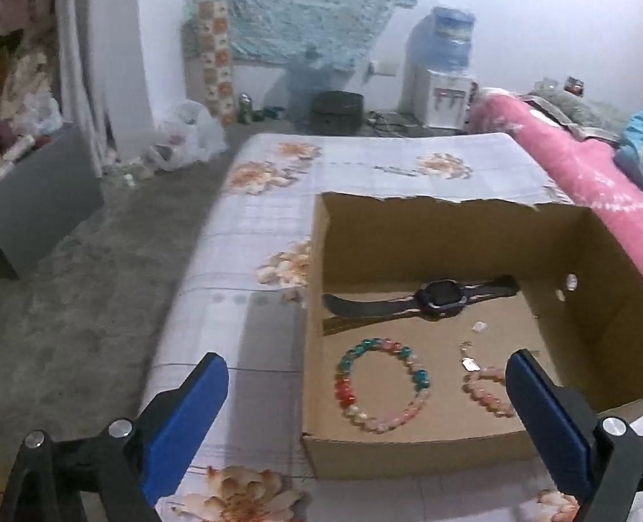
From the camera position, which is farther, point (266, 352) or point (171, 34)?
point (171, 34)

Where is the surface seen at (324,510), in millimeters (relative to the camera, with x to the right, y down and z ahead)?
(-4, 187, 215)

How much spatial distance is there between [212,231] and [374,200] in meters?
0.246

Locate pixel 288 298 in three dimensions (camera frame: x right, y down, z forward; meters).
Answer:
(-0.036, 0.040, 0.372)

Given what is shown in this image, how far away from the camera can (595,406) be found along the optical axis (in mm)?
243

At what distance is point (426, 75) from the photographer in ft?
5.775

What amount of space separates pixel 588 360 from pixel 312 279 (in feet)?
1.007

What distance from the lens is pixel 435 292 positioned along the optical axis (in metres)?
0.349

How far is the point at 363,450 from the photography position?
0.535 feet

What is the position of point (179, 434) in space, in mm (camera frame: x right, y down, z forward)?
(-38, 44, 77)

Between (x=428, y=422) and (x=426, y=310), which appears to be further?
(x=426, y=310)

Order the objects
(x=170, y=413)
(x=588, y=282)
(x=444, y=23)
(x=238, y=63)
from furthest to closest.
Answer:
(x=238, y=63)
(x=444, y=23)
(x=588, y=282)
(x=170, y=413)

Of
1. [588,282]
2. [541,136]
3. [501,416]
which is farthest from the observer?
[541,136]

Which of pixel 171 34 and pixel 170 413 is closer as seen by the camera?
pixel 170 413

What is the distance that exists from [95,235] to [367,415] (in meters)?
1.381

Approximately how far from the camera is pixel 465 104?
1.818 m

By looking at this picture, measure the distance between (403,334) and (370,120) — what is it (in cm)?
188.9

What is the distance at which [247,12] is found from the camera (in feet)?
5.354

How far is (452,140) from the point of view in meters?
0.686

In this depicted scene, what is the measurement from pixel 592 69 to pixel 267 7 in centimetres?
221.7

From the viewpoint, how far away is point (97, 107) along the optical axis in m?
1.363

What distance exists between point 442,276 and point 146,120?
5.611ft

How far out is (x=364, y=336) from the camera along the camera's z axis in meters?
0.331
